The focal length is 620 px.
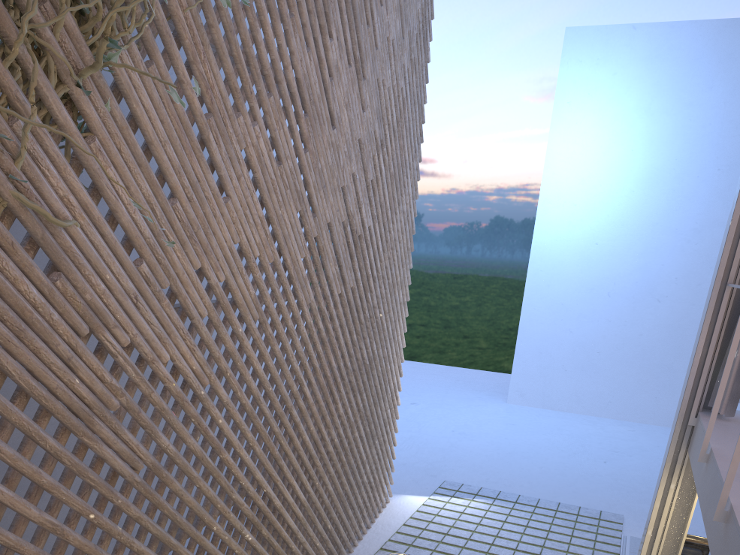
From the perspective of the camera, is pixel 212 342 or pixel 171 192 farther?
pixel 212 342

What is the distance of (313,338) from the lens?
3.03 meters

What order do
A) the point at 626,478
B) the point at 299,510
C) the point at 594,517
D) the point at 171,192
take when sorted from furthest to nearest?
the point at 626,478 > the point at 594,517 > the point at 299,510 > the point at 171,192

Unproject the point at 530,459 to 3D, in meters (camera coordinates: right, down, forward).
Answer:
(1.70, 1.81, 6.31)

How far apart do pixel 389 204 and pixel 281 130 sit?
1.66 meters

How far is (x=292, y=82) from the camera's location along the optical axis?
2692 millimetres

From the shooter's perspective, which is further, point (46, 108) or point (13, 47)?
point (46, 108)

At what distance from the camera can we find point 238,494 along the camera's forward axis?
228cm

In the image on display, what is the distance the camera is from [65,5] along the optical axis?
1.52 metres

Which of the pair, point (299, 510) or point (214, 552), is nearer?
point (214, 552)

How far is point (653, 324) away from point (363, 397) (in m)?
5.74

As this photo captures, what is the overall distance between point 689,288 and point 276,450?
279 inches

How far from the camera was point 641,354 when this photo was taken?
8348mm

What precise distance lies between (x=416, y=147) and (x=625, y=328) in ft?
16.5

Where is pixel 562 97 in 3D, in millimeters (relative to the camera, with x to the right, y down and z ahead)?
(2313, -1994, 8839)

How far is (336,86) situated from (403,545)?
8.89ft

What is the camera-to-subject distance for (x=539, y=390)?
884 centimetres

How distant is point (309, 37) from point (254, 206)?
0.78 m

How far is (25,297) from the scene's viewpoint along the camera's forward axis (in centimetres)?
138

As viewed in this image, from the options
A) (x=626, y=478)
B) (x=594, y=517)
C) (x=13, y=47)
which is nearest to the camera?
(x=13, y=47)

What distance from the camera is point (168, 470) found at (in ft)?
6.35

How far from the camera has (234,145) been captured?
226 cm

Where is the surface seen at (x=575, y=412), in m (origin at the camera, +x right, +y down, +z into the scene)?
(2.88, 1.79, 8.64)
